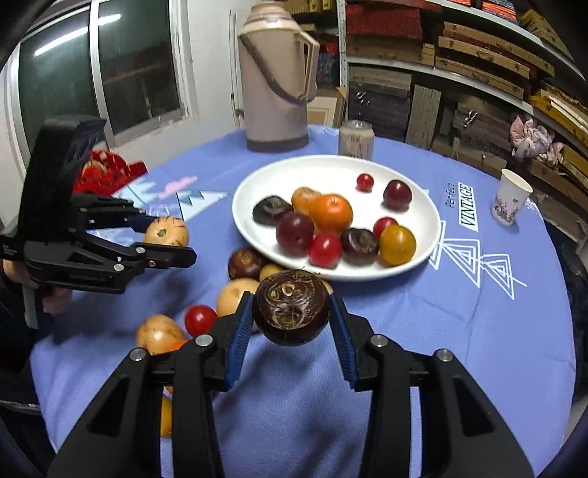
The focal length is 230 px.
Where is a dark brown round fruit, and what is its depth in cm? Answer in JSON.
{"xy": [291, 307], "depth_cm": 10.8}
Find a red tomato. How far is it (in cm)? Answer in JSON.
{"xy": [200, 318], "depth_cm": 16.0}
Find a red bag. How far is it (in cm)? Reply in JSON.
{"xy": [107, 175], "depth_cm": 60.6}
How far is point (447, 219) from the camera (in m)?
0.280
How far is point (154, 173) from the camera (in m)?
0.445
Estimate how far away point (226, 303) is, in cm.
16.4
